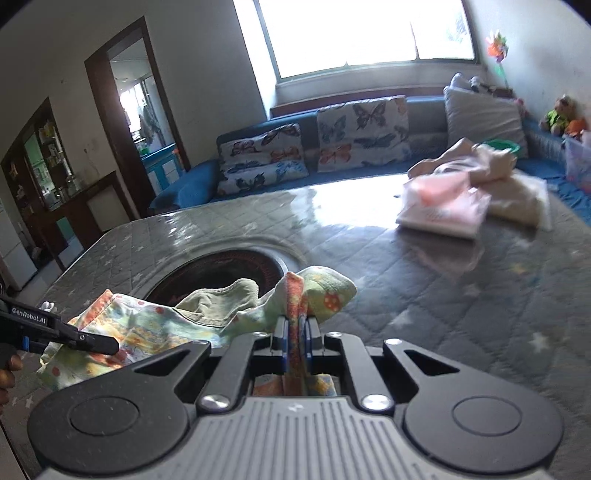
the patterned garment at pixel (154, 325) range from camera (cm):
23.6
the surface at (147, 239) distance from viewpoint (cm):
58.8
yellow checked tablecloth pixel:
Not in frame
